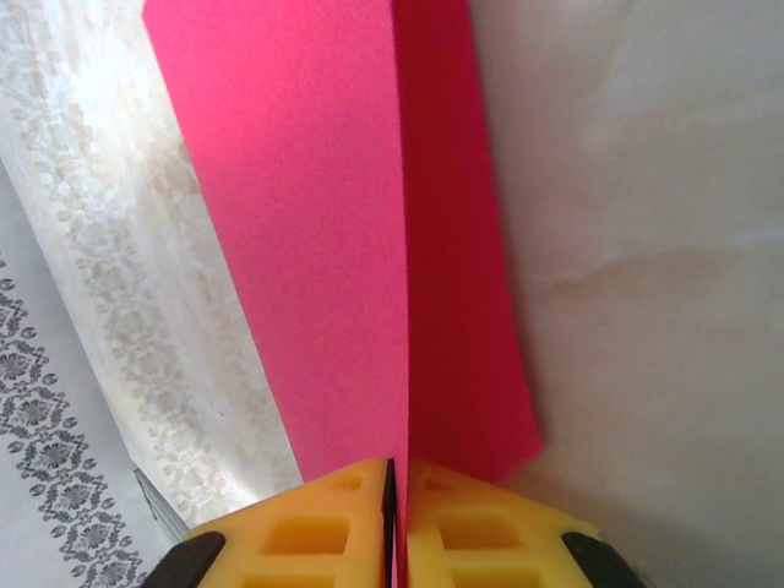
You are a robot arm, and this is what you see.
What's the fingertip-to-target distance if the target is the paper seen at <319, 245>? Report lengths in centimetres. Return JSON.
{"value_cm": 5.0}
